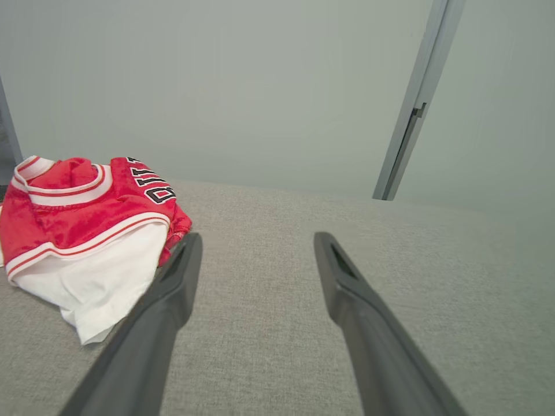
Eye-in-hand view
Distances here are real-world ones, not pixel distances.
- How far is the spot at (121, 272) to the spot at (309, 15)?
- 25.3 inches
- Let me know the depth of the spot at (506, 349).
- 9.0 inches
- Give the depth of the spot at (121, 272) relative to the camera.
- 8.6 inches
- Quick one: the spot at (309, 15) or the spot at (462, 170), which is farther out from the camera?
- the spot at (462, 170)
- How far off is the spot at (329, 249) from whoever took this picture?
- 3.7 inches
